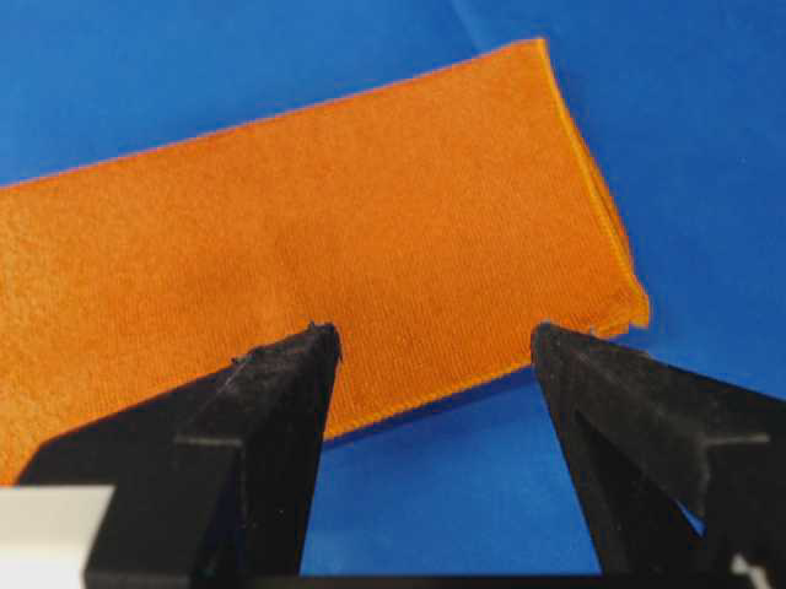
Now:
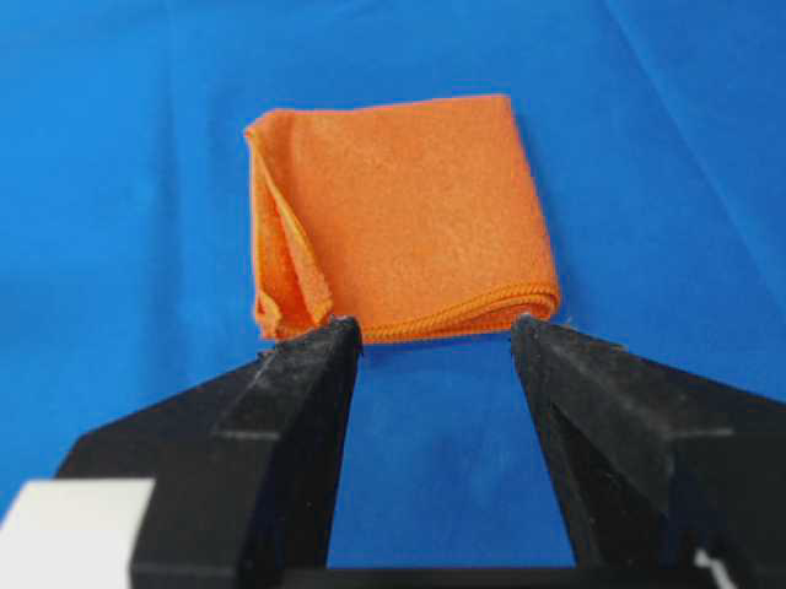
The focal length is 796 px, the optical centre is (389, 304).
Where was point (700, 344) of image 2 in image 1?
hidden
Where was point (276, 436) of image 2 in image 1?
on the gripper
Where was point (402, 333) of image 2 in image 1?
hidden
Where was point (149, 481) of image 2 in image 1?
on the gripper
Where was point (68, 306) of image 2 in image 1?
out of view
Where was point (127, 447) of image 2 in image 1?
on the gripper
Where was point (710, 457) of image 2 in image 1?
on the gripper
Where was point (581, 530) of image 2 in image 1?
on the gripper
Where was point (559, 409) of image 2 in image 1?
on the gripper
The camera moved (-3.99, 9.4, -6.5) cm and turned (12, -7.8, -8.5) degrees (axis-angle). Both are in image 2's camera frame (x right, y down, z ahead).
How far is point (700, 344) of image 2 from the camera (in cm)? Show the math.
In image 1: hidden, so can't triangulate
Depth by eye ≈ 35.6 cm
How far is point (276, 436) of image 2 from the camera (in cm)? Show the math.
In image 1: it moves with the camera, so can't triangulate
Depth by eye ≈ 8.8 cm
